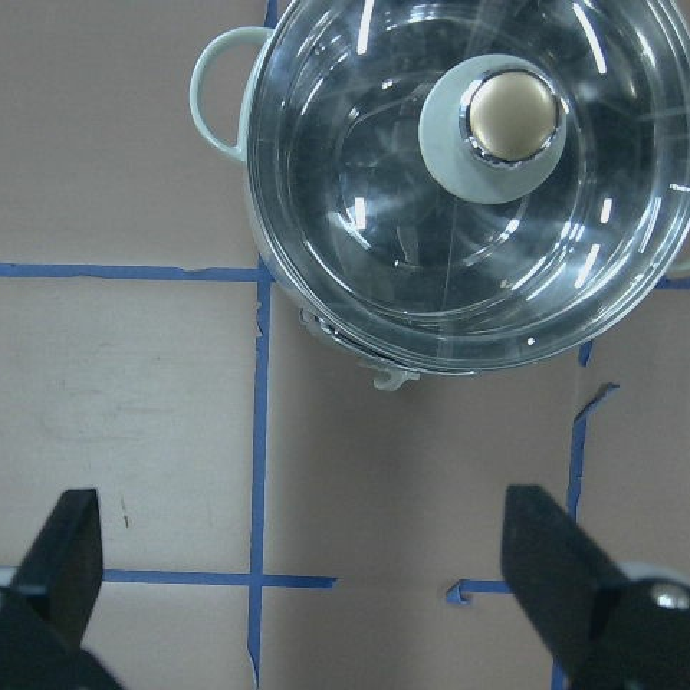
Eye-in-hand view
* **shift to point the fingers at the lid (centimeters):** right 8.6, up 8.5
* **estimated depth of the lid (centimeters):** 30.6
